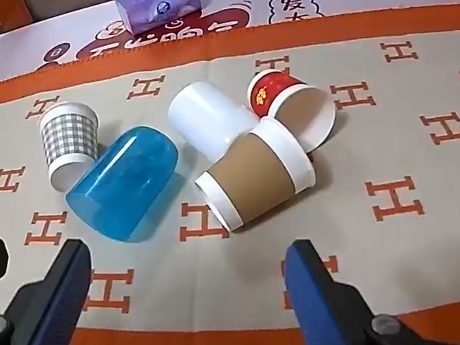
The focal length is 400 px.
How far is the white cup at column 202, row 113 away from the red paper cup at column 302, row 107? Use a full sentence. -> Going straight from the white cup at column 202, row 113 to the red paper cup at column 302, row 107 covers 3.8 inches.
How much does the blue cup at column 119, row 189 measure along its longest side? Use a full sentence. -> Physically, the blue cup at column 119, row 189 is about 4.4 inches in length.
Check whether the blue cup at column 119, row 189 measures more than 2 inches from side to side. -> Yep
